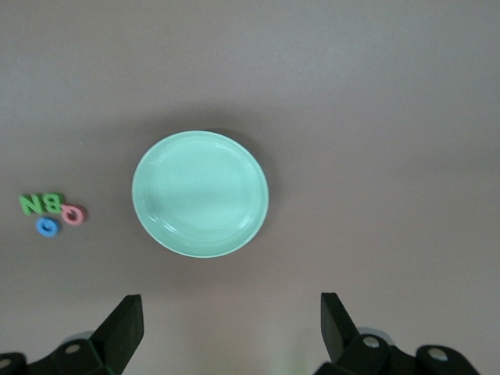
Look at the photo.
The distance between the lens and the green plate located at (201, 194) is 46.4cm.
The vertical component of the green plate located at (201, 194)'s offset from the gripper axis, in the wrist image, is 1.6cm up.
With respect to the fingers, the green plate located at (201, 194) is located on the left.
